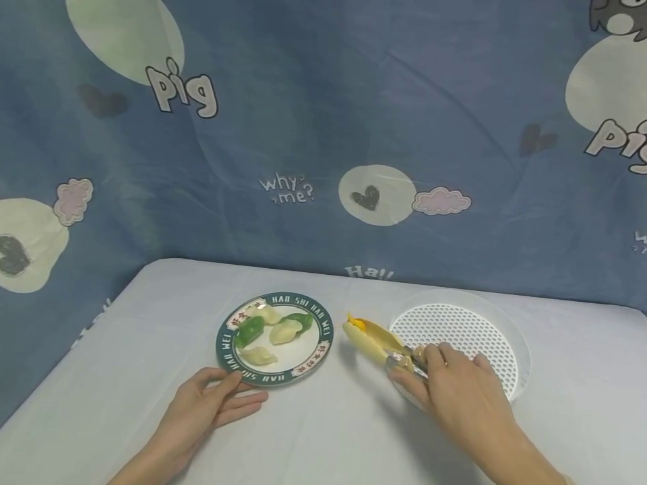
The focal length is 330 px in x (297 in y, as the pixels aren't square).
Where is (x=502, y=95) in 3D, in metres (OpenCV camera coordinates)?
(0.229, -0.211, 0.391)

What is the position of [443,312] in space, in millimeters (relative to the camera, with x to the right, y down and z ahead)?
(220, 144, 576)

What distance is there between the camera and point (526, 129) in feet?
1.372

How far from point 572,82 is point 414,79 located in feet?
0.659

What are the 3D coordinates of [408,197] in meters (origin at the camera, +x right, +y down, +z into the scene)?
(0.134, -0.079, 0.503)

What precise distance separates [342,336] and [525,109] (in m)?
0.462

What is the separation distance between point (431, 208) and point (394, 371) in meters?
0.280

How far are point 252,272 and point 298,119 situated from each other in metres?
0.357

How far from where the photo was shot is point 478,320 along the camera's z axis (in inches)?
22.03

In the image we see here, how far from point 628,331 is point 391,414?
46.7 cm

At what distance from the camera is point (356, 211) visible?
550 mm

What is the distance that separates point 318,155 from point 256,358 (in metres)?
0.344

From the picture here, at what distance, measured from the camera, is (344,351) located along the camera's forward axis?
52.8 centimetres

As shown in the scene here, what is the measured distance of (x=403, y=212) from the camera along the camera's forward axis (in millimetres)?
523

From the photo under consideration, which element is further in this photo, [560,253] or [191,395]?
[560,253]

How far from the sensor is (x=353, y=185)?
1.688 feet

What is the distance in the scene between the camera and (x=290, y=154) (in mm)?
500

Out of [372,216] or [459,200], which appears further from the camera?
[372,216]

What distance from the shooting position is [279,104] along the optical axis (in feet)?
1.459

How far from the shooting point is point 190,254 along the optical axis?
0.724 metres

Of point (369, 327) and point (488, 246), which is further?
point (488, 246)
